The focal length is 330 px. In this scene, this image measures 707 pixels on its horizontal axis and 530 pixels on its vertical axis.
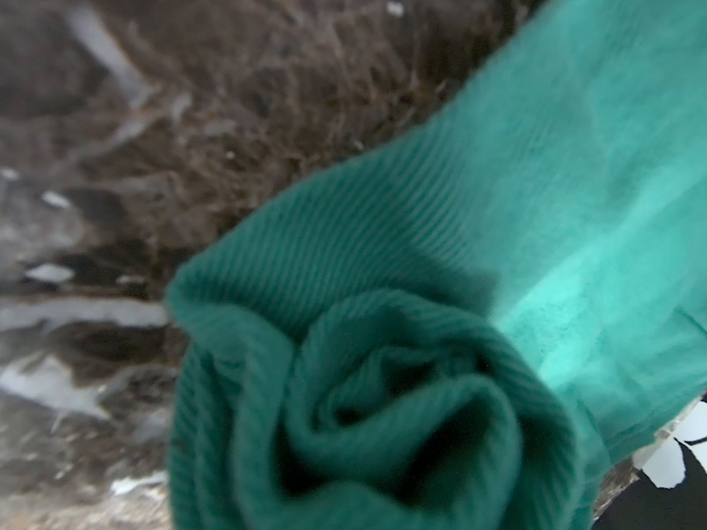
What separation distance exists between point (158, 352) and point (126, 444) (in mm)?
24

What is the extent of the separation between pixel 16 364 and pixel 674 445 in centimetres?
72.5

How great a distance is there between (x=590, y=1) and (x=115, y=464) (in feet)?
0.456

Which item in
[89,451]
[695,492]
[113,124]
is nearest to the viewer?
[113,124]

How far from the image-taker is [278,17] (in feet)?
0.170

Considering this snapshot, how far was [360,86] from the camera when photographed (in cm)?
6.1

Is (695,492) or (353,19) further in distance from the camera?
(695,492)

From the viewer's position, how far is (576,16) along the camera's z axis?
2.64 inches

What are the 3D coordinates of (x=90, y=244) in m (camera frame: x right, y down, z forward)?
(-0.043, -0.003, 0.054)

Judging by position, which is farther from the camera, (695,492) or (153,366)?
(695,492)

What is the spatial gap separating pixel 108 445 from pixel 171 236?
0.156ft

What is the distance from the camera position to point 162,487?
82 millimetres

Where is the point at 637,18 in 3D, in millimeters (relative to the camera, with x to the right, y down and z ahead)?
(62, -51, 69)

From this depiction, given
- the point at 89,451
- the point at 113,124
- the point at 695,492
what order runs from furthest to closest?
1. the point at 695,492
2. the point at 89,451
3. the point at 113,124

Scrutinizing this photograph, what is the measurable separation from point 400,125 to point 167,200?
46 mm

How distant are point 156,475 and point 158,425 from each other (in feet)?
0.050

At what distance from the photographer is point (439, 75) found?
0.067m

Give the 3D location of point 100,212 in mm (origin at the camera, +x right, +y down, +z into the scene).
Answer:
(-41, -8, 53)

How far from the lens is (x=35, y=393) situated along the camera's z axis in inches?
2.38

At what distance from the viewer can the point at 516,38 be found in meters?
0.067

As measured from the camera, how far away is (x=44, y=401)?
0.062 meters

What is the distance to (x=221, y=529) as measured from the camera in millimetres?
56

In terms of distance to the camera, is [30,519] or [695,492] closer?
[30,519]
